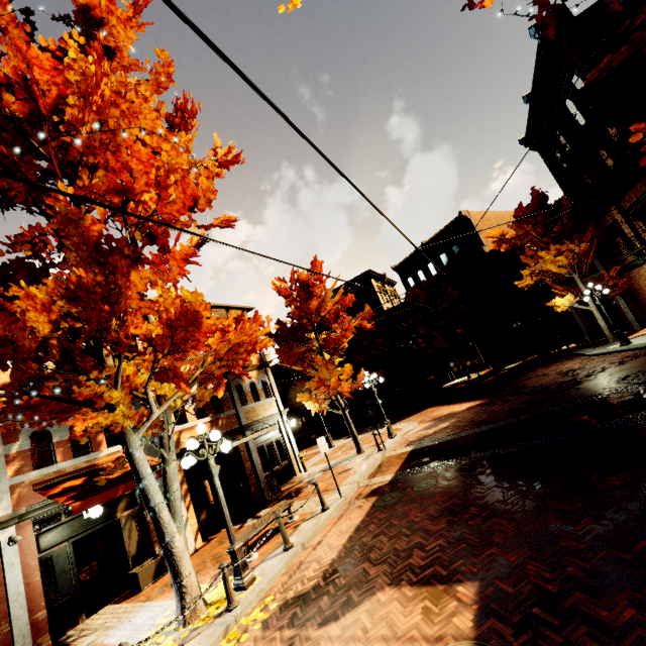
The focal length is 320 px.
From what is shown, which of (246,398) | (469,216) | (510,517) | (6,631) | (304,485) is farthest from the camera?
(469,216)

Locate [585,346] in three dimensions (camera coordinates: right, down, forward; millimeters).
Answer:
(17782, 1604, 21844)

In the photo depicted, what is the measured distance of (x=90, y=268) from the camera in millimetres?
5688

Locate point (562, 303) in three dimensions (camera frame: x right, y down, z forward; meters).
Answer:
(14.66, -1.20, 19.75)

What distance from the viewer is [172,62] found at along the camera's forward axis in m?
9.91

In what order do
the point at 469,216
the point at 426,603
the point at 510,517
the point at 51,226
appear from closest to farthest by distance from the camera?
the point at 426,603, the point at 51,226, the point at 510,517, the point at 469,216

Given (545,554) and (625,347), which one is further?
(625,347)

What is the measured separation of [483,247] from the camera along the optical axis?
95.9 ft

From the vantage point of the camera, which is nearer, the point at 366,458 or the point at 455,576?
the point at 455,576

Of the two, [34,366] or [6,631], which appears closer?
[34,366]

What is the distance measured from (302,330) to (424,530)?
10821 mm

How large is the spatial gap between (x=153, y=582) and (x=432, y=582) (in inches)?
352

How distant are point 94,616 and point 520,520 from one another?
36.9 feet

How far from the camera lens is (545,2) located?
402 centimetres

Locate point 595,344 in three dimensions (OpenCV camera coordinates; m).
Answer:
(17.99, 1.44, 21.36)

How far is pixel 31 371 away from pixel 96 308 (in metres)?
1.26

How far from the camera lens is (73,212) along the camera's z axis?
524 centimetres

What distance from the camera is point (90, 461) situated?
1030 cm

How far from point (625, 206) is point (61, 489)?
26.5 metres

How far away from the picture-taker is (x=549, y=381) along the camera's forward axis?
1645 cm

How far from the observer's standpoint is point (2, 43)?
263 inches

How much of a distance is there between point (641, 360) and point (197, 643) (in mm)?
17731

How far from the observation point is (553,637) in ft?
11.7
